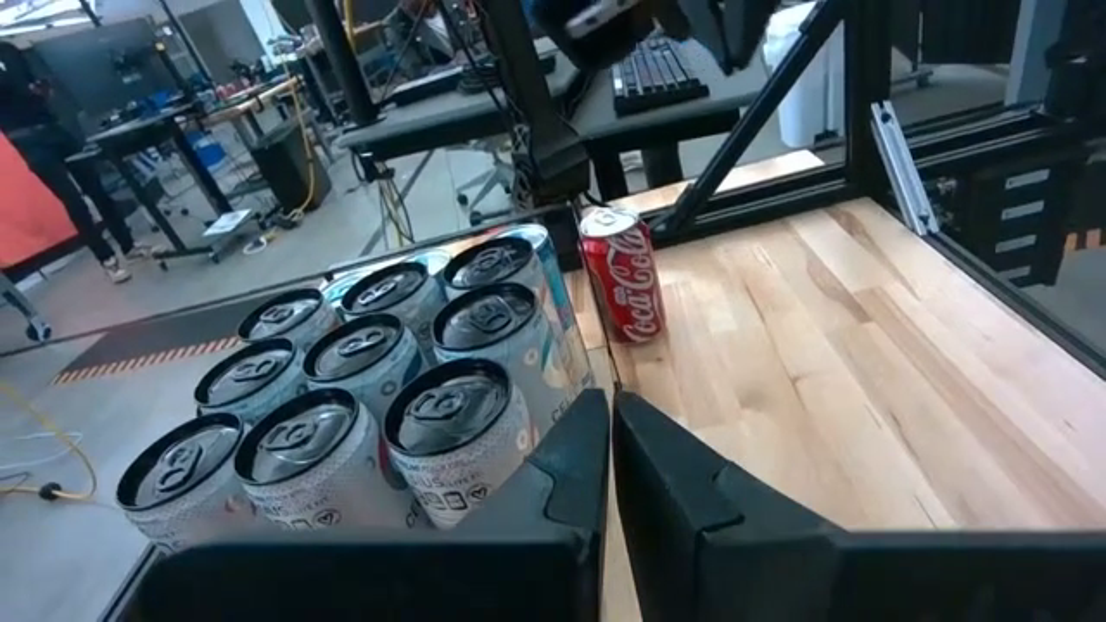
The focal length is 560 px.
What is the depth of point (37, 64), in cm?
321.8
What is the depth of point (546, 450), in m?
0.078
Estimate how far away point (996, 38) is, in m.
2.879
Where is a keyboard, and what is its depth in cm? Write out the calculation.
Position in the image: (654, 80)
Endpoints: (613, 82), (687, 64)
Size in the image = √((687 - 613)² + (82 - 64)²) = 76 px
Real size ≈ 14.0 cm
Distance from the camera = focal length × real size / size in the image = 560 × 14.0 / 76 = 103.2 cm
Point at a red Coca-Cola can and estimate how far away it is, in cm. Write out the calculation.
Position in the image: (616, 242)
Endpoints: (609, 207), (634, 341)
Size in the image = √((634 - 609)² + (341 - 207)²) = 136 px
Real size ≈ 12.8 cm
Distance from the camera = focal length × real size / size in the image = 560 × 12.8 / 136 = 52.7 cm
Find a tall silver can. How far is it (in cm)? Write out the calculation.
Position in the image: (182, 500)
Endpoints: (118, 502), (232, 471)
Size in the image = √((232 - 118)² + (502 - 471)²) = 118 px
Real size ≈ 4.9 cm
Distance from the camera = focal length × real size / size in the image = 560 × 4.9 / 118 = 23.3 cm
